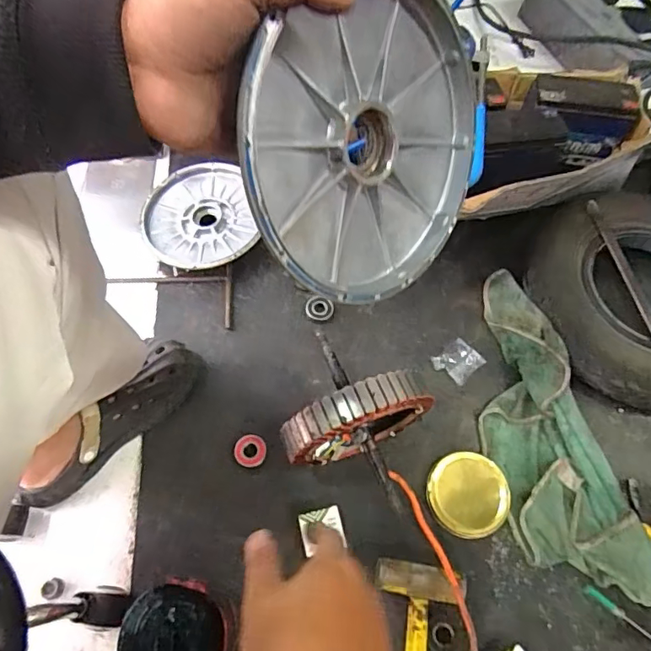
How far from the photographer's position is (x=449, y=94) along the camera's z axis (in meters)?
0.410

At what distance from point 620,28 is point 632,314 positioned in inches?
31.08

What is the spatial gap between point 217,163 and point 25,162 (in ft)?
2.144

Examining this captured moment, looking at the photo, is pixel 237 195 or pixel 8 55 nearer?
pixel 8 55

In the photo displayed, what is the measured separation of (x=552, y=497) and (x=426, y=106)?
1.896 feet

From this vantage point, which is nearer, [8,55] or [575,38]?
[8,55]

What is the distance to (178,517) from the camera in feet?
2.288

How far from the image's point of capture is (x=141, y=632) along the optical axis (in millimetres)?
571

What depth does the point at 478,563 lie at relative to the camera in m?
0.702

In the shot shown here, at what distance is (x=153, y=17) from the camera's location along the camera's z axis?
25.5cm

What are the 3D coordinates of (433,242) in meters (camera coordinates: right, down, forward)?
(0.092, -0.070, 0.428)

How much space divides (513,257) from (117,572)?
82.9 cm

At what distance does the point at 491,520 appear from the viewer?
2.337 ft

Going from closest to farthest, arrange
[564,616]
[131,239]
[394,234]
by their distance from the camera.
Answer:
[394,234] < [564,616] < [131,239]

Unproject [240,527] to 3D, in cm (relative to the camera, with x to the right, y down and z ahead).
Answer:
(-11.7, 27.9, 69.9)

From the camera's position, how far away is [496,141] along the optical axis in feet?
2.756

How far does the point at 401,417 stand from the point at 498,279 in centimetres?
34.4

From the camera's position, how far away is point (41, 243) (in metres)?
0.371

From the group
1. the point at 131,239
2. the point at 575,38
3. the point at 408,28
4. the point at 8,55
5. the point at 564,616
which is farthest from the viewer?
the point at 575,38

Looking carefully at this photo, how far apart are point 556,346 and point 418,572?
39.9cm

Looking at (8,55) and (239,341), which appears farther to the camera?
(239,341)

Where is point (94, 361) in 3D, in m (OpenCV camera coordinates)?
(-0.272, 0.042, 0.596)

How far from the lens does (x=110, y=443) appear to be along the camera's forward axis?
0.731 m
